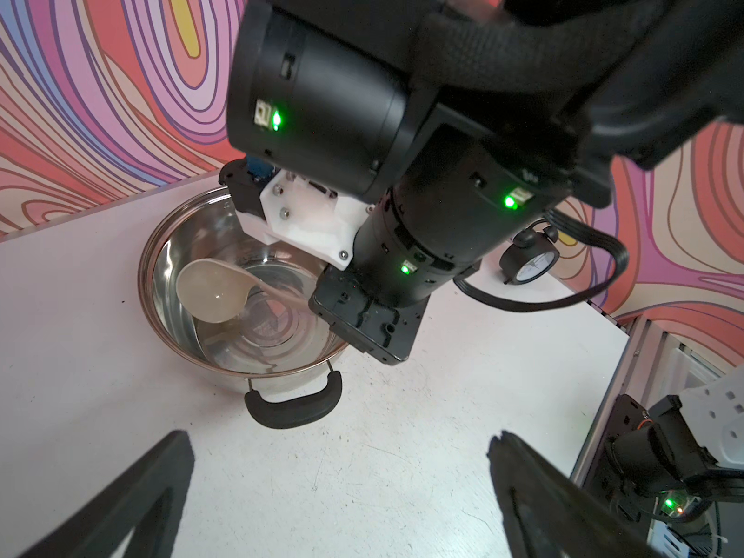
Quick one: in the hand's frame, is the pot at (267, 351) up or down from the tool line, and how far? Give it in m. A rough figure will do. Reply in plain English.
It's 0.18 m down.
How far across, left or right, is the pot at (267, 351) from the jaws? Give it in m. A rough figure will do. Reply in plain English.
About 0.10 m left, I think.
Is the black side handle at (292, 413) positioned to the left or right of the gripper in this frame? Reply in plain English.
left
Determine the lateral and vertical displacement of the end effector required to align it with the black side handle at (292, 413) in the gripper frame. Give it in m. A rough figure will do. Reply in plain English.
Shift 0.04 m left and 0.12 m down.
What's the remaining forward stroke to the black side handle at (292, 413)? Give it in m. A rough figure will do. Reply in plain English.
0.12 m ahead.
